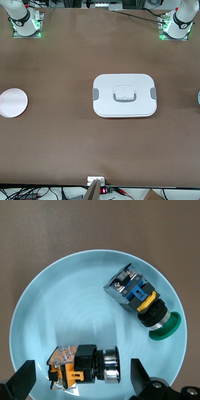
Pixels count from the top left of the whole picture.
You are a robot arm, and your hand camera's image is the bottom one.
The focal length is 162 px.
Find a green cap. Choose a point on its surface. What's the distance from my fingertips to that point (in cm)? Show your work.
Where the fingertips would meet: at (84, 362), depth ~ 16.4 cm
Green cap: at (168, 328), depth ~ 15.8 cm
Forward = object depth - fingertip depth = 15.8 - 16.4 = -0.6 cm
Right of the fingertips ~ 8.4 cm
Down from the fingertips ~ -3.6 cm
Distance = sqrt(forward**2 + right**2 + down**2) = sqrt((-0.6)**2 + 8.4**2 + (-3.6)**2) = 9.2 cm
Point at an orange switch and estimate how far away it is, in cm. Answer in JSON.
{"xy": [78, 366], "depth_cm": 14.5}
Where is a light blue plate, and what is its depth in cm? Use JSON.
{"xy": [47, 304], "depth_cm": 17.6}
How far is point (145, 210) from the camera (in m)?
0.180
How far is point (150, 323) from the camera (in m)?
0.158
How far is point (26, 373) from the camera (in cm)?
13.2
